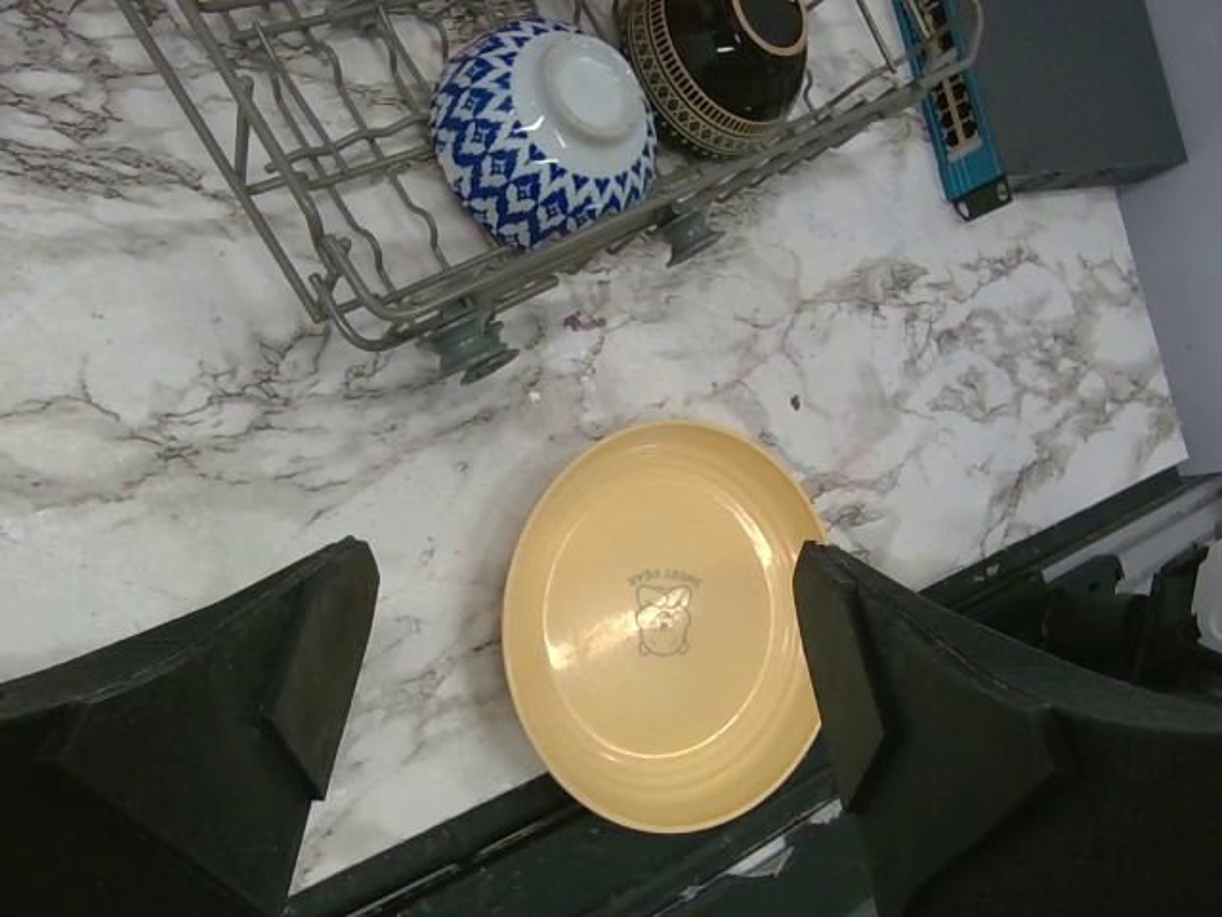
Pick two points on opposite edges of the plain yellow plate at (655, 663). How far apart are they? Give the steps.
Real size ≈ 19.5 cm
Edges: (655, 829), (668, 423)
Apparent size = √((668 − 655)² + (829 − 423)²) = 406 px
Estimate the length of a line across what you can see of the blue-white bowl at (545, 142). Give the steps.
Real size ≈ 9.9 cm
Edges: (444, 169), (639, 85)
Apparent size = √((639 − 444)² + (169 − 85)²) = 212 px
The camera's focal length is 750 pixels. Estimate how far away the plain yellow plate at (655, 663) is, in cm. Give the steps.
Depth = focal length × real size / apparent size = 750 × 19.5 / 406 = 36.0 cm
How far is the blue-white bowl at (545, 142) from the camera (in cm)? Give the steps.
Depth = focal length × real size / apparent size = 750 × 9.9 / 212 = 35.0 cm
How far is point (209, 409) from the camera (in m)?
0.304
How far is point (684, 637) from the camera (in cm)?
39.4
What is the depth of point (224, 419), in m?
0.306
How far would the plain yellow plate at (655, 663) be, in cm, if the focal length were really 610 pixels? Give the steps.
Depth = focal length × real size / apparent size = 610 × 19.5 / 406 = 29.3 cm
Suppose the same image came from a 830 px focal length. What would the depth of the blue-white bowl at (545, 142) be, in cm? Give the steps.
Depth = focal length × real size / apparent size = 830 × 9.9 / 212 = 38.8 cm
